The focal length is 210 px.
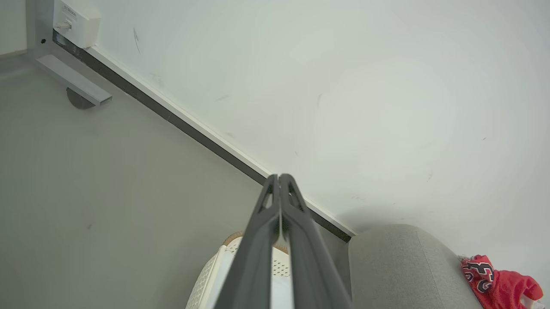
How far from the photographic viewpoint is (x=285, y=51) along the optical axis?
0.511 m

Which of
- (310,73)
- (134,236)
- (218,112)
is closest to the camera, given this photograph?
(134,236)

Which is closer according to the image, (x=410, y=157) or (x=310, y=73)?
(x=310, y=73)

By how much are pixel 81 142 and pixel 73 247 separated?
9.91 inches

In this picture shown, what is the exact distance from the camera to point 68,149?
18.13 inches

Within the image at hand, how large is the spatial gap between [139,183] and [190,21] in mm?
422

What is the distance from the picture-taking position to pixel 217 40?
520mm

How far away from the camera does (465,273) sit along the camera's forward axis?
548 mm

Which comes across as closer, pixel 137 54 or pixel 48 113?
pixel 48 113

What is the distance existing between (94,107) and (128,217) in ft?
1.080

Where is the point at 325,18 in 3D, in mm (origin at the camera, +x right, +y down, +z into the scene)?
(110, -321, 457)

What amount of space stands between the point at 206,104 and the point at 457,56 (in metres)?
0.652

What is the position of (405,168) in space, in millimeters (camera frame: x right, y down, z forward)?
(407, 14, 653)

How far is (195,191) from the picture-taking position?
2.000 ft

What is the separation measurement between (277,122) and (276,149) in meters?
0.099

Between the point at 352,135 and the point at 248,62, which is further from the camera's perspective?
the point at 352,135

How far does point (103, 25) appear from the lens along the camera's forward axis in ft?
1.762

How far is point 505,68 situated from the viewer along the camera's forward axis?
44.7 centimetres

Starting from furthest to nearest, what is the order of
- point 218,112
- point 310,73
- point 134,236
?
point 218,112 > point 310,73 > point 134,236

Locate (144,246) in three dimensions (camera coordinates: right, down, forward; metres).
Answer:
(-0.289, 0.183, 0.454)

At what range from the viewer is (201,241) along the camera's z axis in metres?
0.538

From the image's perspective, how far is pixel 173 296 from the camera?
436 mm

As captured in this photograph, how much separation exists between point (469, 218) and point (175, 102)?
1086 millimetres
